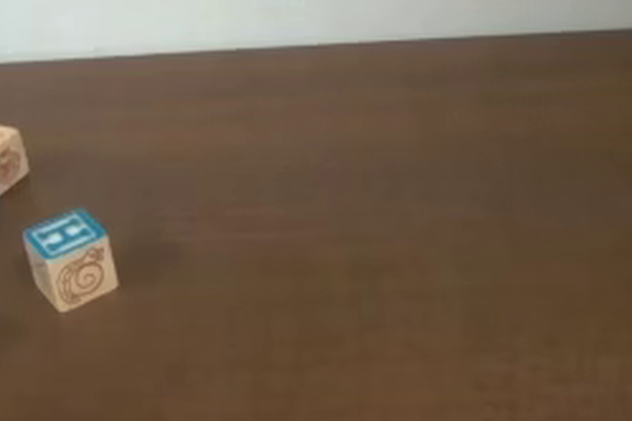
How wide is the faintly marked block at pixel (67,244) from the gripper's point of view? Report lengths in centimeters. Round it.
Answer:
roughly 4 centimeters
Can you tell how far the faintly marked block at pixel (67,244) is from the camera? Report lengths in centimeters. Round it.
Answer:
roughly 37 centimeters
